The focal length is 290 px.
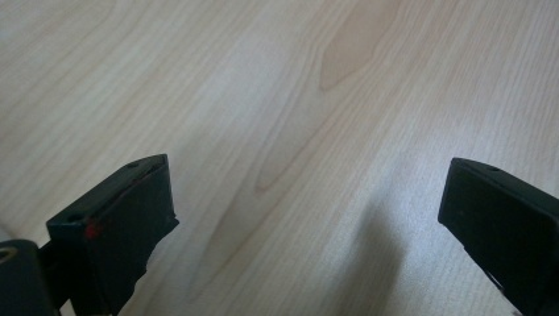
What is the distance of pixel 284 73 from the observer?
145mm

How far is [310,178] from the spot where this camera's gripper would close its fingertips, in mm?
12

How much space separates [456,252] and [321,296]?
5.7 centimetres

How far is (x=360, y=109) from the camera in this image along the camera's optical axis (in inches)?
5.38

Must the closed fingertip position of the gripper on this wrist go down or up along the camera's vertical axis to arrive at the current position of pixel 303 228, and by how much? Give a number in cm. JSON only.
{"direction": "down", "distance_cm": 2.1}

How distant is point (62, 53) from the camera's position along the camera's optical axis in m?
0.153

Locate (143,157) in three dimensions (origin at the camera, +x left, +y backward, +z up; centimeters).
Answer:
(6.2, -13.0, 0.0)

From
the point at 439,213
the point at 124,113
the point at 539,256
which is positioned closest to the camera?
the point at 539,256

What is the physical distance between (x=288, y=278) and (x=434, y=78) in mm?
118

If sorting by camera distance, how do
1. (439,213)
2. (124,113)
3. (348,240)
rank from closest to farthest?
(439,213)
(348,240)
(124,113)

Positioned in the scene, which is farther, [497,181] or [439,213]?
[439,213]

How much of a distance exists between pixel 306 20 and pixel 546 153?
0.132 m

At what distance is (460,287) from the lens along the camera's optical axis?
0.108 m

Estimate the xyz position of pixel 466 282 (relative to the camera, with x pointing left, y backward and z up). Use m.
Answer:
(-0.072, -0.109, -0.048)

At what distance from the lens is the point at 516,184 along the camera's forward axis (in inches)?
2.74

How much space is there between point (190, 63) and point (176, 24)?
3.0 cm

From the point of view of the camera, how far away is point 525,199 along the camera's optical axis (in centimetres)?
6.4

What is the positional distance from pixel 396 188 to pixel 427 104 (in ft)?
0.153

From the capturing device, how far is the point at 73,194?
0.124 m

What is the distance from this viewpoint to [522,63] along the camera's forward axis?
0.145m

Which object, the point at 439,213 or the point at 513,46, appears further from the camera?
the point at 513,46

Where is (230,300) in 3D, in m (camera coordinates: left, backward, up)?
(0.019, -0.108, -0.054)

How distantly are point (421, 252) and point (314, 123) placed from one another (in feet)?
0.231

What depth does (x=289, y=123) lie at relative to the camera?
13.5cm

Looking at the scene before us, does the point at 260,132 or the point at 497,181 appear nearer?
the point at 497,181

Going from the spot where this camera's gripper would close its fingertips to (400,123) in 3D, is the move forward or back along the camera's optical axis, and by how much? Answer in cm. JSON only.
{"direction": "forward", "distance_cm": 2.0}

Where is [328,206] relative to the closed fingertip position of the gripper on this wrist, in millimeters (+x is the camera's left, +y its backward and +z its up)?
(-11, -7, -13)
